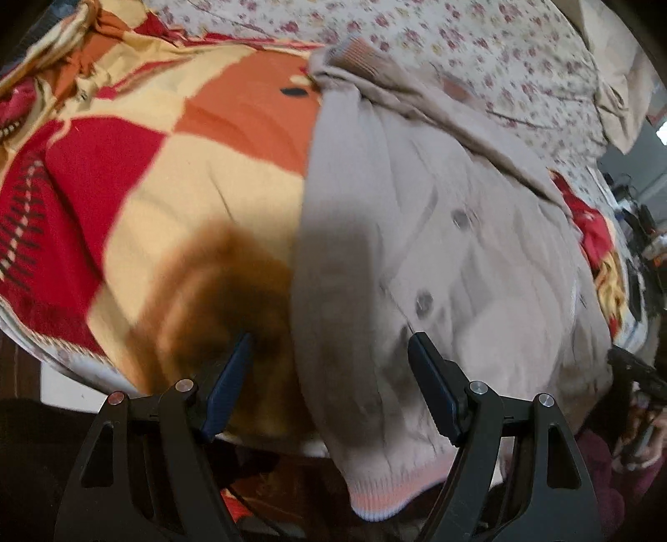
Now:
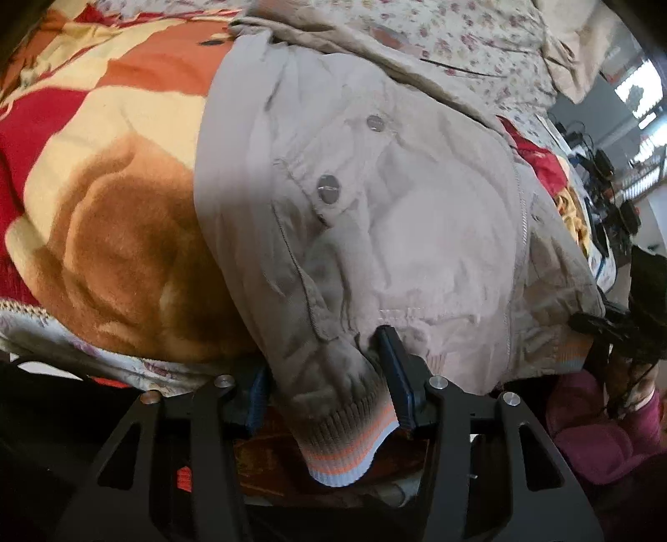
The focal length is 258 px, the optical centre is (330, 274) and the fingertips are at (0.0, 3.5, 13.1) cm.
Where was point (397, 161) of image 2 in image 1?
[477, 265]
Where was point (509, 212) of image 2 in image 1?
[561, 314]
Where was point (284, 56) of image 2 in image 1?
[375, 130]
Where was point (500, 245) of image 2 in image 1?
[548, 345]
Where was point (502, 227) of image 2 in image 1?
[553, 329]
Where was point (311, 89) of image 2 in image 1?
[406, 180]
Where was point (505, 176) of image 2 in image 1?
[563, 277]
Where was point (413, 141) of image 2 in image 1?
[491, 240]
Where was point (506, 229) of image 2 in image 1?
[556, 330]
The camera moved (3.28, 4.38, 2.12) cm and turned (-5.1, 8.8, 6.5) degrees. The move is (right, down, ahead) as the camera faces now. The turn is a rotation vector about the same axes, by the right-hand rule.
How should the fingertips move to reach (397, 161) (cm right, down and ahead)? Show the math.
Match in image 1: (477, 265)
Lens distortion: too large to triangulate
Depth by eye ≈ 14.5 cm
Right of the camera ≈ 4.1 cm
Down from the camera ≈ -6.9 cm
Offset = (right, down, depth) - fingertips = (4.1, -6.9, 14.5) - (0.0, 3.5, 13.1) = (4.1, -10.4, 1.4) cm
Is that point where the fingertips would close? no
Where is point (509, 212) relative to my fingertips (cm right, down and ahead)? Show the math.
Match in image 1: (561, 314)
Lens distortion: too large to triangulate
Depth by eye ≈ 15.4 cm
Right of the camera ≈ 13.3 cm
Down from the camera ≈ -4.6 cm
Offset = (right, down, depth) - fingertips = (13.3, -4.6, 15.4) - (0.0, 3.5, 13.1) = (13.3, -8.1, 2.3) cm
Is that point where the fingertips would close? no
